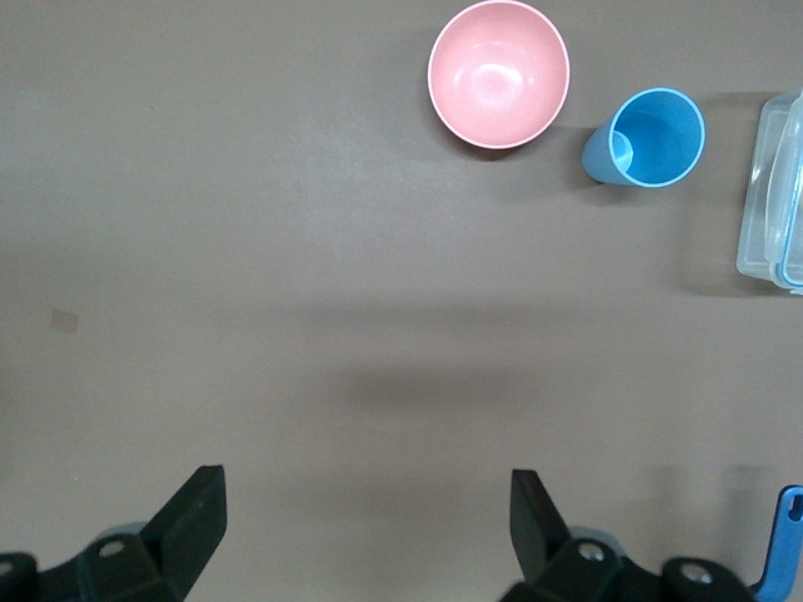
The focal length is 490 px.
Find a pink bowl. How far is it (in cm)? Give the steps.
Pixel: (498, 73)
Endpoints: (427, 75), (570, 75)
Apparent size = 570 - 427 = 143 px
Actual size ~ 13.7 cm
Distance = focal length * actual size / apparent size = 490 * 13.7 / 143 = 46.9 cm
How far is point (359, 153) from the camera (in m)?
0.52
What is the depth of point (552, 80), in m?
0.48
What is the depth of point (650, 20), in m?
0.50
